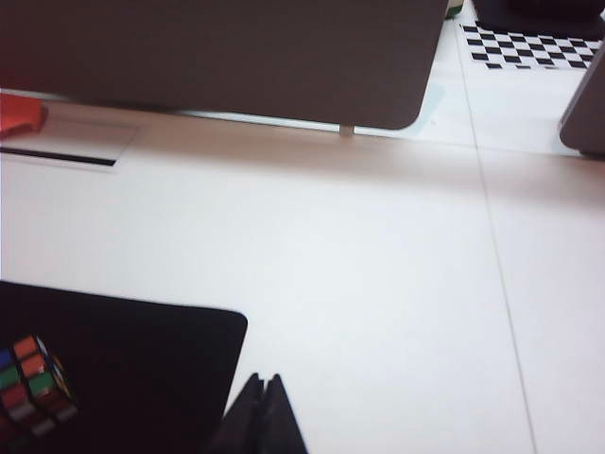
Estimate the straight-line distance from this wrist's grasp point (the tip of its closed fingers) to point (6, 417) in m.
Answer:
0.334

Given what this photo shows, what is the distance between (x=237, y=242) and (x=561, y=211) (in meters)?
0.431

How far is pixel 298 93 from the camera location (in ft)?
2.044

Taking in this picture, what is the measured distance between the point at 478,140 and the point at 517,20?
1.653 feet

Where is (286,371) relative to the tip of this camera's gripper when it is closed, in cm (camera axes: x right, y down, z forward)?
(-1.1, 10.3, 31.8)

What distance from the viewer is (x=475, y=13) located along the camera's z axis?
103.2 centimetres

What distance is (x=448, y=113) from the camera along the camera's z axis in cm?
73.6

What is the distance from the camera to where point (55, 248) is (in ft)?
1.665

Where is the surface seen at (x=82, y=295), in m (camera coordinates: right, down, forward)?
(-0.241, 0.075, 0.461)

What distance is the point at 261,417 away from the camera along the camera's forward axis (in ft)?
0.296

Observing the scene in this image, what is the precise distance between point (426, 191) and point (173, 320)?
37.0cm

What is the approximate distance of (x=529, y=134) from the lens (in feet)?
2.297

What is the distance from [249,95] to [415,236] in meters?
0.319

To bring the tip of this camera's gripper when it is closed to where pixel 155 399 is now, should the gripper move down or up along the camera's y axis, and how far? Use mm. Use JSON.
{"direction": "down", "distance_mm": 119}

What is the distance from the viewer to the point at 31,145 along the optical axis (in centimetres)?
63.9

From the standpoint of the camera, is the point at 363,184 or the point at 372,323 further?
the point at 363,184

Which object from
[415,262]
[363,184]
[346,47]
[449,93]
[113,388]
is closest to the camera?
[113,388]

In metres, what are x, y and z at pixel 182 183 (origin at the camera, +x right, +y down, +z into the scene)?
(-0.172, -0.059, 0.593)

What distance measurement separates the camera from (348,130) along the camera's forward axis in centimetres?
67.9

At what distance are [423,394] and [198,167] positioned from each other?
416 millimetres

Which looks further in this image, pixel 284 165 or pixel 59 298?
pixel 284 165

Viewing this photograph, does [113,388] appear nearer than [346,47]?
Yes

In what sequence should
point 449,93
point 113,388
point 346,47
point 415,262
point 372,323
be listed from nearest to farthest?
1. point 113,388
2. point 372,323
3. point 415,262
4. point 346,47
5. point 449,93

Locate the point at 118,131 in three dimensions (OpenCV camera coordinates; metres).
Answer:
(-0.293, -0.145, 0.669)

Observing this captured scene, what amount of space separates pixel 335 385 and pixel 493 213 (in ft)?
1.063

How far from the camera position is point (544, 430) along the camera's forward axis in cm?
38.3

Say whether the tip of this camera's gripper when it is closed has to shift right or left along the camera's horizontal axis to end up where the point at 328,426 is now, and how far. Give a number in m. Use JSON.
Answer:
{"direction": "right", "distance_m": 0.027}
